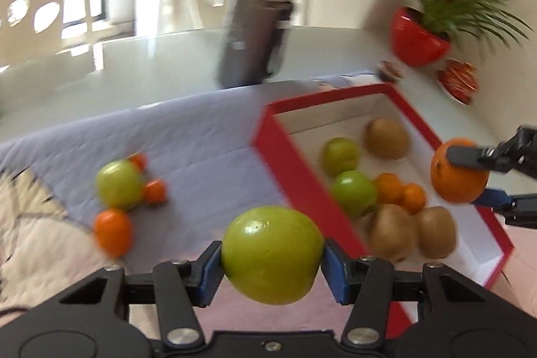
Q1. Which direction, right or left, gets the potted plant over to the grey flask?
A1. left

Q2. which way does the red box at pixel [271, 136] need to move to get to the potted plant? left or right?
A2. right

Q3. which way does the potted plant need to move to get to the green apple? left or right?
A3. left

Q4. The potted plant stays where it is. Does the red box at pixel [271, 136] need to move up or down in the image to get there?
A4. up

